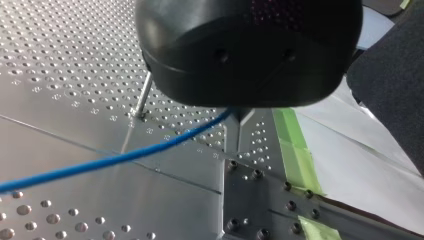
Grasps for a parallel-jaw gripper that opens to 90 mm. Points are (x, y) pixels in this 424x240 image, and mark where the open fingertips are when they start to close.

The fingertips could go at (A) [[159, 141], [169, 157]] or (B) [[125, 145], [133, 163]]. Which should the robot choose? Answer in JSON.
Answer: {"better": "A", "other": "off_balance"}

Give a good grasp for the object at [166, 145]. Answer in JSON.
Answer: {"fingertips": [[159, 139], [176, 157]]}

